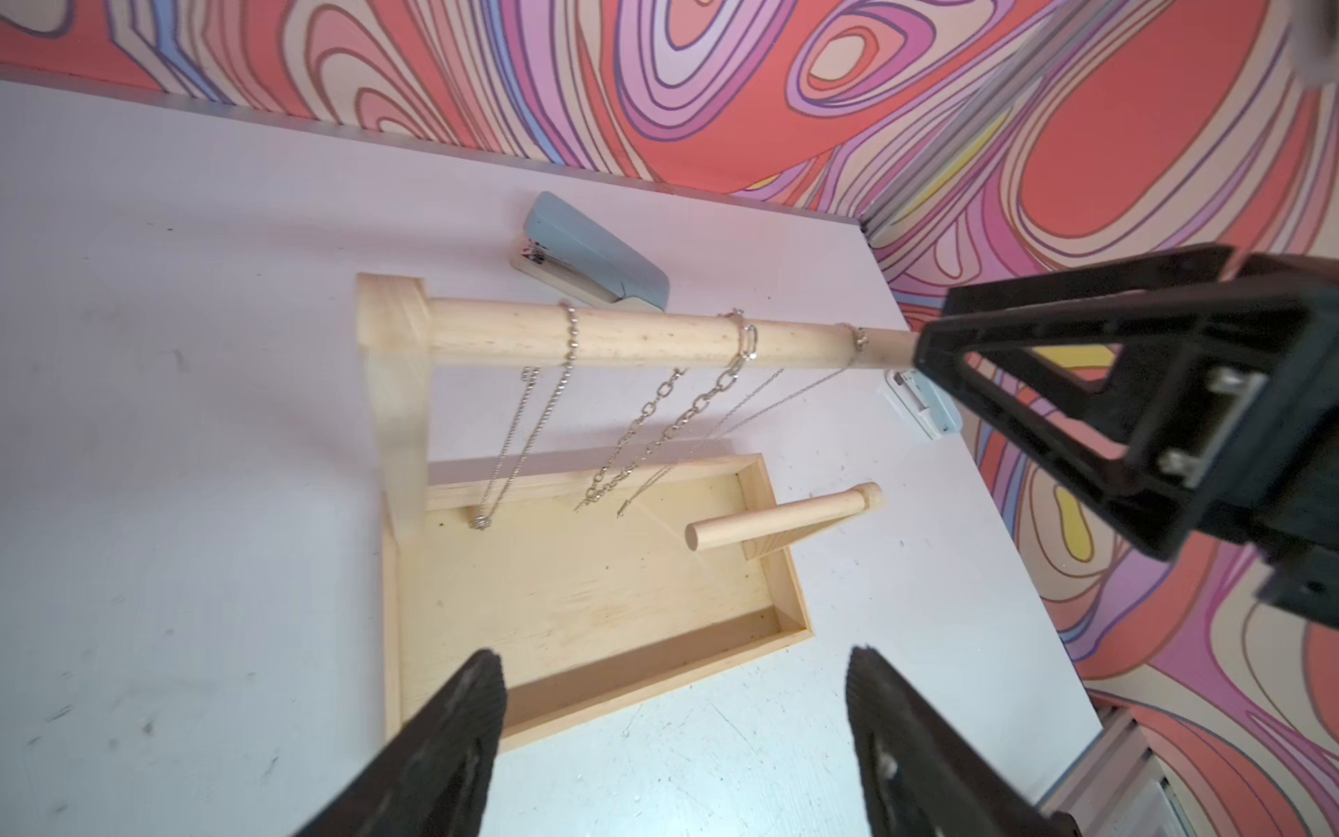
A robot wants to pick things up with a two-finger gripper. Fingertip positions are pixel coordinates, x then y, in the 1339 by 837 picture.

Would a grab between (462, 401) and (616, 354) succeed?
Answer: No

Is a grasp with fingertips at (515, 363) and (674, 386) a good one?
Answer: No

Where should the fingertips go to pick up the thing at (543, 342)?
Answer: [[485, 296], [628, 460]]

